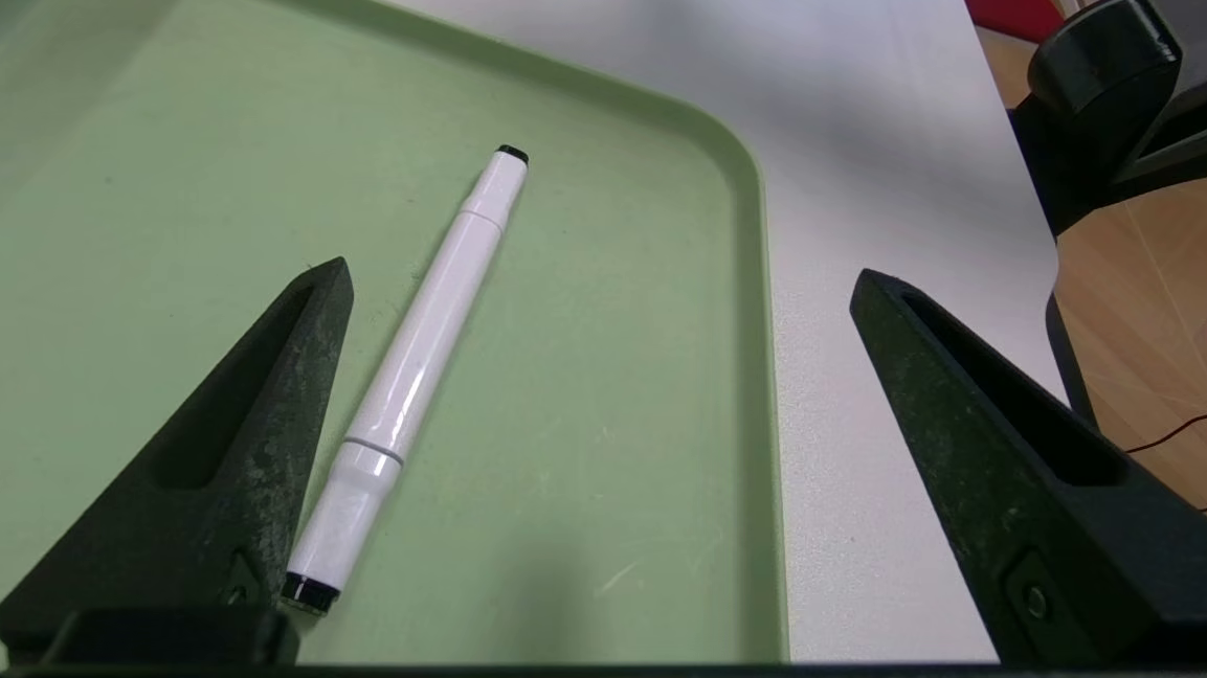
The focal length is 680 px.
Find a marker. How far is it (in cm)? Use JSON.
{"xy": [411, 368], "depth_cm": 17.6}
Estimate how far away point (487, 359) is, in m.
0.199
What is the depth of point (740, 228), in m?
0.257
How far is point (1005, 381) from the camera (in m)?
0.090
